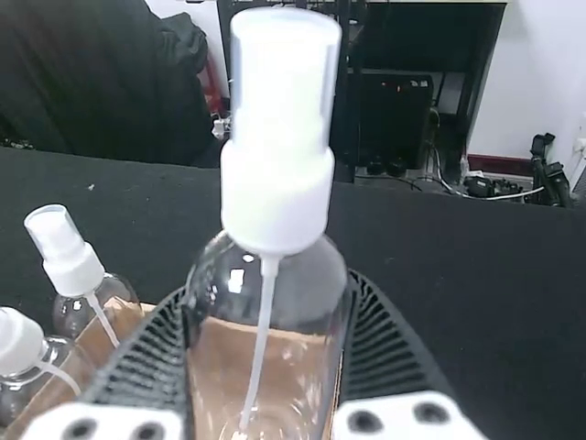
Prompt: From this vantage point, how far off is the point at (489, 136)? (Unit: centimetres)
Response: about 156.2 cm

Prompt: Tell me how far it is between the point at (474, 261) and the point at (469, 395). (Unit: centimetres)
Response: about 11.1 cm

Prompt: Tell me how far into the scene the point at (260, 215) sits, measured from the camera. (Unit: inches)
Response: about 3.4 in

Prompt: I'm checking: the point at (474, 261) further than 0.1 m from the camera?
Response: yes

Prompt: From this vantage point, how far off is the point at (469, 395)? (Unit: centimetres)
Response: about 24.9 cm

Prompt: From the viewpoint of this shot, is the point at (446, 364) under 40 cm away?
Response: yes

